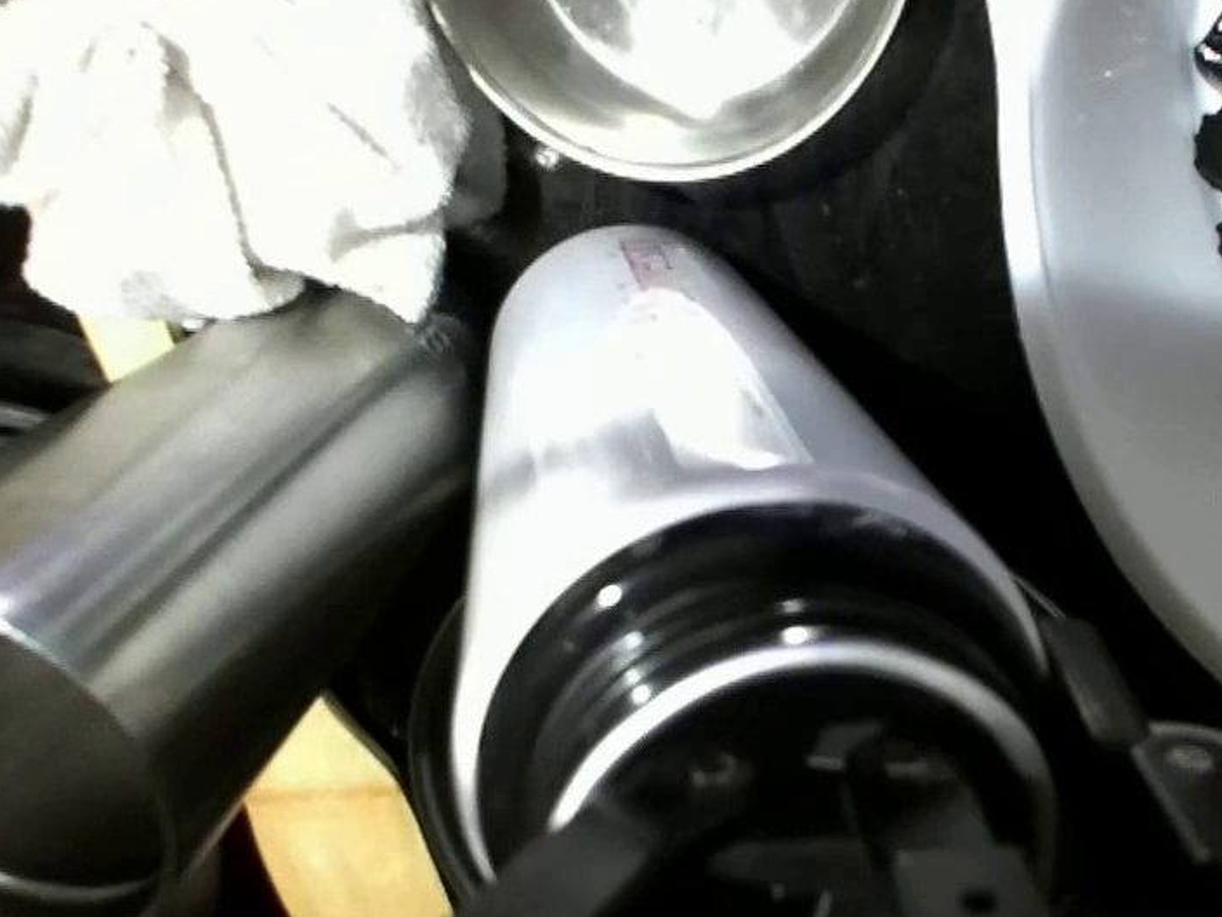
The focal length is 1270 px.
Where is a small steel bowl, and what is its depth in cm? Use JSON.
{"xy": [674, 40], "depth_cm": 30.3}
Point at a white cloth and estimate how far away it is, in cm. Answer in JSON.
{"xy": [223, 129], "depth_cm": 26.6}
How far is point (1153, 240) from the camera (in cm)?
25.8
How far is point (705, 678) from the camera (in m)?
0.134
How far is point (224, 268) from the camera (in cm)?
28.1
